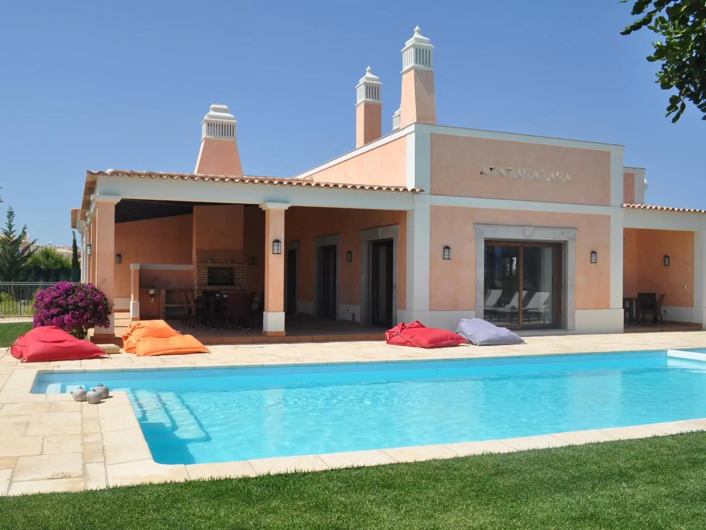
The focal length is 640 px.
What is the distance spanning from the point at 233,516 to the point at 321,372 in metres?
6.61

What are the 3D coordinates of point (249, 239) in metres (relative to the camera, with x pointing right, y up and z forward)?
(-3.46, 0.86, 21.29)

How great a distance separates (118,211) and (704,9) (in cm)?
1700

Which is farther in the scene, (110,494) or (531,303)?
(531,303)

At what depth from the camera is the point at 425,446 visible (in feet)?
17.5

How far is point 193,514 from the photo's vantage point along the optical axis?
3.61 metres

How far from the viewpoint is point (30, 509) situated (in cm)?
363

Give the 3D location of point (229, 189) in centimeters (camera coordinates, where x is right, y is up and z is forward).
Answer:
(-254, 155, 1311)

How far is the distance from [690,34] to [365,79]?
17.9 metres

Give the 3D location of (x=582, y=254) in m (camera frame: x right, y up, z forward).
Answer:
(5.77, 0.28, 16.24)

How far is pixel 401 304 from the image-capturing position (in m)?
15.0

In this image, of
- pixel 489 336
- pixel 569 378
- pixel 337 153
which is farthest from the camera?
pixel 337 153

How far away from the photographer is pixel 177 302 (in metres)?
18.9

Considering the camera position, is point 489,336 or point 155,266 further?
point 155,266

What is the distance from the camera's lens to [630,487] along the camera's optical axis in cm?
426

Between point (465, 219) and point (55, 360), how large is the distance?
9262 mm

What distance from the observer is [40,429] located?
5563mm

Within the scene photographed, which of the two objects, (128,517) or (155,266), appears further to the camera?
(155,266)

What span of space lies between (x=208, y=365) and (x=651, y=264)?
1510 centimetres

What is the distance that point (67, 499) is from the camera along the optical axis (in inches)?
150

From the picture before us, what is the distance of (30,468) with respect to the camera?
448 centimetres

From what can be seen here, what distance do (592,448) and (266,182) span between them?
9.40 meters

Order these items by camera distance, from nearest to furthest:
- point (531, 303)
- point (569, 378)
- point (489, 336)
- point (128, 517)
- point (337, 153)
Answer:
point (128, 517), point (569, 378), point (489, 336), point (531, 303), point (337, 153)
